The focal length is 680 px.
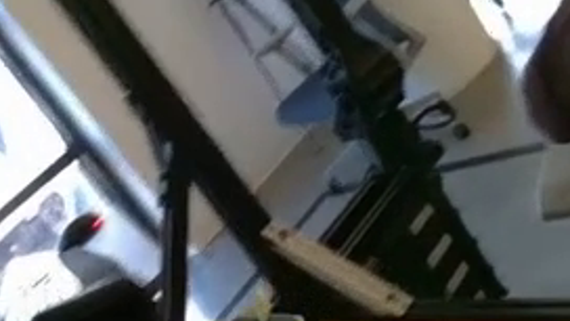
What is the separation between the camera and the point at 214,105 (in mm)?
3280

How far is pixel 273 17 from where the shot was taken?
3.442 metres

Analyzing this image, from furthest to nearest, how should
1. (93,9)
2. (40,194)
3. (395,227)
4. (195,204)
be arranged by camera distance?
(40,194) → (395,227) → (195,204) → (93,9)

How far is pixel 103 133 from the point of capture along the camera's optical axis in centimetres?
321.8

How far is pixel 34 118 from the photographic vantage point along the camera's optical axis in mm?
3343

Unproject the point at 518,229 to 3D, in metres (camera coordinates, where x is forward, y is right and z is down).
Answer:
(2.004, 0.642, 0.199)

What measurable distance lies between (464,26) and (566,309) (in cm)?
296.3

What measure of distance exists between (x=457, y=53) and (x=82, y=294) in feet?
10.556

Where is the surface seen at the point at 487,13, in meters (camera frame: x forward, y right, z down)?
(3.329, 0.894, -0.652)

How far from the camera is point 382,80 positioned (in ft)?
2.620

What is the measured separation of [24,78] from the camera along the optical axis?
3327mm

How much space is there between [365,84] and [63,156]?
2856 mm

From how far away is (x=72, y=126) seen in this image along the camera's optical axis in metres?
3.406

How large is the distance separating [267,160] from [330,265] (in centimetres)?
272.9

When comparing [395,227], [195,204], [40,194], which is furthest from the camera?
[40,194]

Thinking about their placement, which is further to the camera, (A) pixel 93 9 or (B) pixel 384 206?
(B) pixel 384 206

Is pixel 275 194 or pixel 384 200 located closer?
pixel 384 200

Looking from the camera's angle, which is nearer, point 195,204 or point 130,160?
point 195,204

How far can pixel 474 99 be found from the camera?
3.044 meters

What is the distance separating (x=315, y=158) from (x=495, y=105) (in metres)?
0.880

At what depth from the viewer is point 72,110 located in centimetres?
325.6

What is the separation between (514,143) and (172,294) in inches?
80.94

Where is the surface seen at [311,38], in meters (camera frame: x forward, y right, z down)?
(0.802, 0.026, -0.136)
